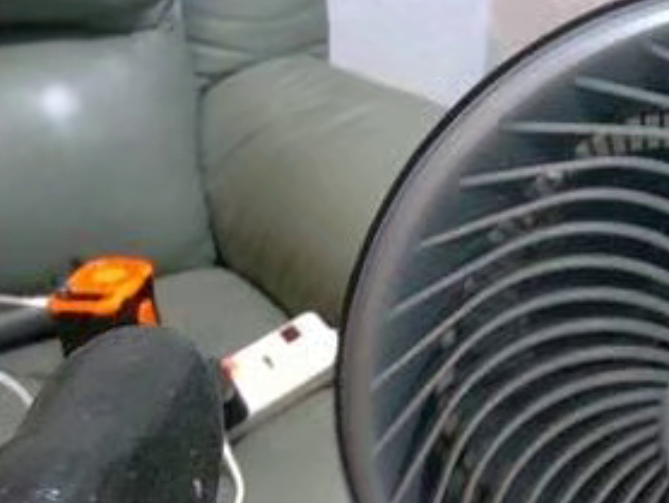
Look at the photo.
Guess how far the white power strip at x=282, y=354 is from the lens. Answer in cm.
73.3 cm
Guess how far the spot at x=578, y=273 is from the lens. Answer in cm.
29.3 cm
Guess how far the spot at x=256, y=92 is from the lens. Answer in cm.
98.7 cm
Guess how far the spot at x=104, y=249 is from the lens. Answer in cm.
94.9 cm
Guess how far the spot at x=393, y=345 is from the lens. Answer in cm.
29.5 cm
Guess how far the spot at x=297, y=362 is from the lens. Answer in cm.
72.6 cm
